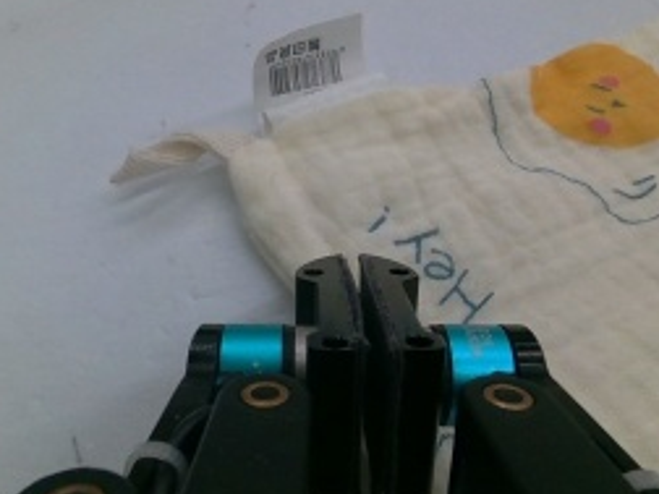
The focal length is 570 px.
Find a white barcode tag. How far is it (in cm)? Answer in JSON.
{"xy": [309, 61], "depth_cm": 15.1}
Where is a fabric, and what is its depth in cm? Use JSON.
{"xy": [605, 192], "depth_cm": 13.2}
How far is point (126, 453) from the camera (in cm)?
10.6
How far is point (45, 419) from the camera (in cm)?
10.9
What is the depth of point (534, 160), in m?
0.137
